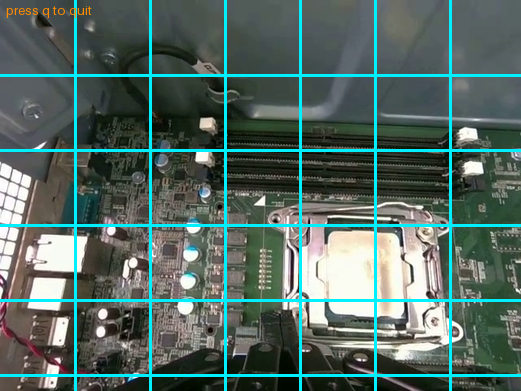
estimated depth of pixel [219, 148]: 7.2 inches
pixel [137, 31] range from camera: 5.4 inches
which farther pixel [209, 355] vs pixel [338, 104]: pixel [338, 104]
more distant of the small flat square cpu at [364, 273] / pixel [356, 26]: the small flat square cpu at [364, 273]
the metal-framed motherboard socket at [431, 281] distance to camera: 6.6 inches
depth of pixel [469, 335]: 6.5 inches
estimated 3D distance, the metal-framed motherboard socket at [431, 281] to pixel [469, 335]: 1.3 inches
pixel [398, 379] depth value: 3.8 inches
